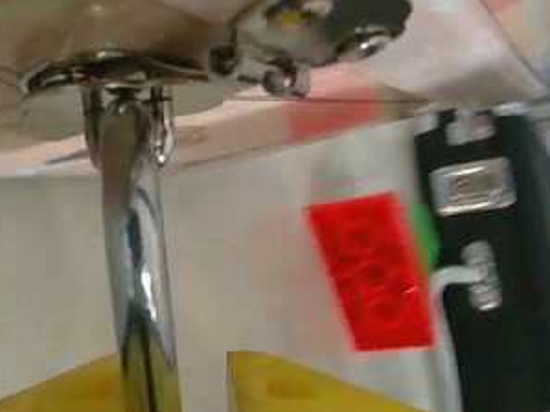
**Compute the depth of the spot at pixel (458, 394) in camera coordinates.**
About 0.420 m

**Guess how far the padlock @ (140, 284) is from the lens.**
About 0.063 m

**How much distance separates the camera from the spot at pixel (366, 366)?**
About 0.308 m

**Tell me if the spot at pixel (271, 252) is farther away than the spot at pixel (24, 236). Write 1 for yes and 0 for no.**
1

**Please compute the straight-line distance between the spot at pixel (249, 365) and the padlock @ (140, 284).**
About 0.028 m

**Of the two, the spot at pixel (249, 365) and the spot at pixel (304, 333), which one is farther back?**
The spot at pixel (304, 333)

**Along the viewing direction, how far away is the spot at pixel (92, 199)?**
About 0.160 m

